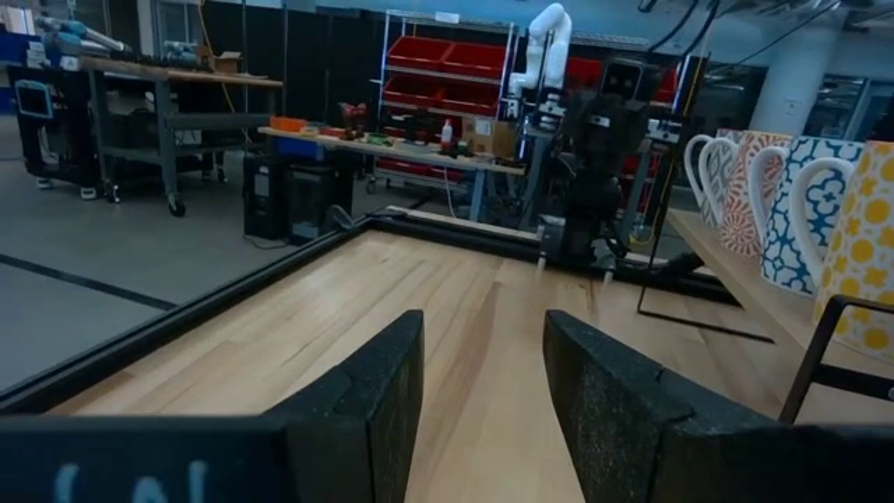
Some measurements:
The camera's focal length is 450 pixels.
- which direction should the robot hand go, and how much, to face the handle at <827, 162> straight on
In cm, please. Roughly is fine.
= right: 22, up: 2
- How far should the end effector advance along its axis to be level with the mug at <855, 271>, in cm? Roughly is fine. Number only.
= 13
- remaining fingertip advance to the handle at <827, 162>, in cm? Roughly is fine. Number only.
= 18
- What side-to-side motion aligns the claw with the mug at <855, 271>, in cm? Roughly is fine.
= right: 21
